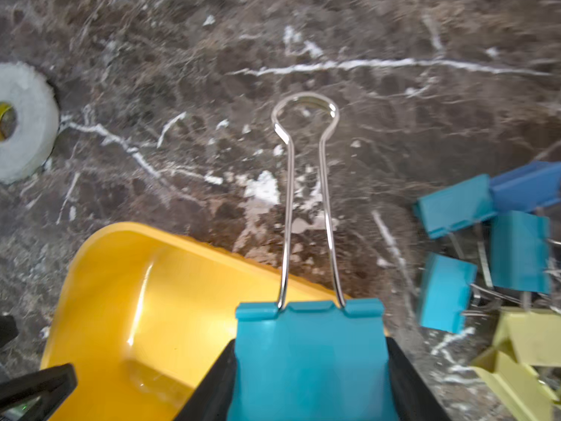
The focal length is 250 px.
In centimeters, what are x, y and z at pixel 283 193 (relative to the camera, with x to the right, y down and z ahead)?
(0.4, -1.4, 23.2)

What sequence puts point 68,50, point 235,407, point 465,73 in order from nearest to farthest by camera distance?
point 235,407
point 465,73
point 68,50

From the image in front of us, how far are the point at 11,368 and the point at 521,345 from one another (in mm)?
467

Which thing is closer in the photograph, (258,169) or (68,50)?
(258,169)

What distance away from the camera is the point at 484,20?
0.645 feet

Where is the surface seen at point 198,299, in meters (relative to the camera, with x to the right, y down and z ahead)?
(-0.074, 0.076, 0.241)

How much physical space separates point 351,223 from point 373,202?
2.6cm

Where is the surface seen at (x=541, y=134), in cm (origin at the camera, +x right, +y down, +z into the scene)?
(21.1, -5.8, 18.2)

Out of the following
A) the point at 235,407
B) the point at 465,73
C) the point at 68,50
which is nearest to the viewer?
the point at 235,407

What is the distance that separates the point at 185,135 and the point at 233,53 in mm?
88

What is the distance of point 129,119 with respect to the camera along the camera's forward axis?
276 mm

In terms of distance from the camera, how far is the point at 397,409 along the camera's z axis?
7.2cm

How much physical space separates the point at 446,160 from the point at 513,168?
5.2 centimetres

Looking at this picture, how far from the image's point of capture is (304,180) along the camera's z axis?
0.747ft

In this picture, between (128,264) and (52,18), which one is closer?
(128,264)

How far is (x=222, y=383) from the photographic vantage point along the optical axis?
2.94 inches

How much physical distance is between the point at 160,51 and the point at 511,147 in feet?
1.111

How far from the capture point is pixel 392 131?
0.211 m

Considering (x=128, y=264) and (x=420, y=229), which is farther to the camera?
(x=128, y=264)

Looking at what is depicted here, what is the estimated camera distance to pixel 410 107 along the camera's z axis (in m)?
0.208

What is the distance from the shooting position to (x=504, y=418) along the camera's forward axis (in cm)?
17.9

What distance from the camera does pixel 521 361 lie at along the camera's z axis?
15.2cm

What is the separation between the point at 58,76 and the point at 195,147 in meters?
0.183
